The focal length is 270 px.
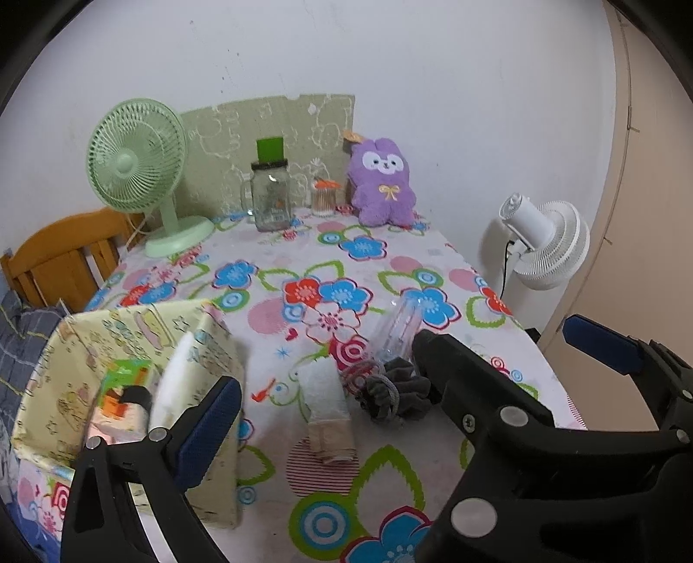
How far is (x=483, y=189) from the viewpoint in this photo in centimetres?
67.0

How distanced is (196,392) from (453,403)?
0.445 ft

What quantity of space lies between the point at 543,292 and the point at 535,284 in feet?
1.864

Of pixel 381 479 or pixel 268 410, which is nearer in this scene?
pixel 381 479

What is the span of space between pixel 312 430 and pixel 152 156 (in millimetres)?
458

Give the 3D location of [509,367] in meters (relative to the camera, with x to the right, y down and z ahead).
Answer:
(0.183, 0.073, 0.259)

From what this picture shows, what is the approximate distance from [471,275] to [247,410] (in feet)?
1.241

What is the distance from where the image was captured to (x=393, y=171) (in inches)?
19.96

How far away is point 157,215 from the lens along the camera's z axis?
1.791 ft

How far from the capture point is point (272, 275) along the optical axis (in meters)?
0.386

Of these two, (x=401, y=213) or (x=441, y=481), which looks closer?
(x=441, y=481)

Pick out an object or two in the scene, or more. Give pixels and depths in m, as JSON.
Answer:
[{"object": "box", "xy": [222, 473], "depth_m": 0.141}, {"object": "desk", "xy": [390, 260], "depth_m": 0.426}]

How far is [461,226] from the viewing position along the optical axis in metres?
0.743

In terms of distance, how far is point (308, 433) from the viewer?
0.206 metres

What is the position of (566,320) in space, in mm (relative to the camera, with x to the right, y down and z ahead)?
(134, 11, 125)

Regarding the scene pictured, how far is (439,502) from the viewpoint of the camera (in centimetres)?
15.6

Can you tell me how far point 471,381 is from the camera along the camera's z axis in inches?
2.68

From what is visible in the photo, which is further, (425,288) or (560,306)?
(560,306)
